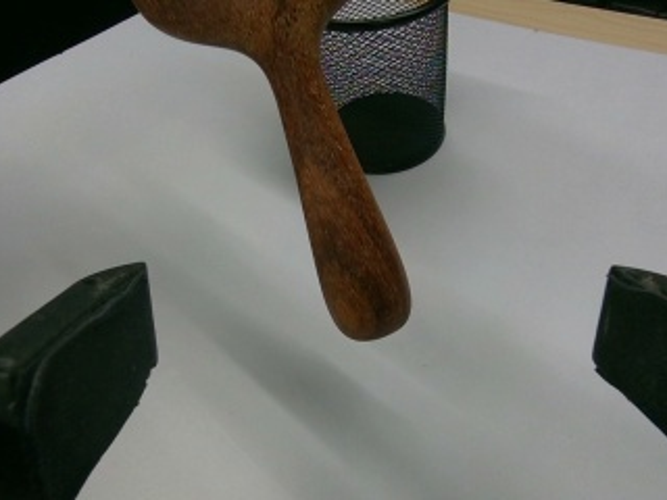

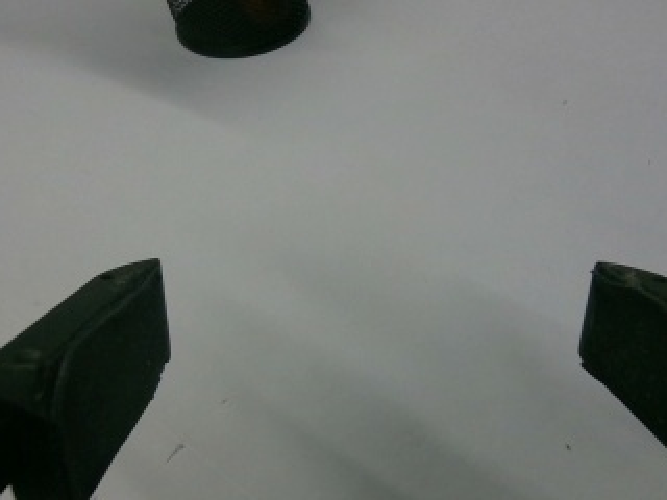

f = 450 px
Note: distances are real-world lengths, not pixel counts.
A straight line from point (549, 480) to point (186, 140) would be 197 mm long.
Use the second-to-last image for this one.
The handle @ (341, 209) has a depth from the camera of 146 mm.
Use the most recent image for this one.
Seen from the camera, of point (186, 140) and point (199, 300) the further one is point (186, 140).
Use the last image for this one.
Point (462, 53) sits 246 mm from the camera.
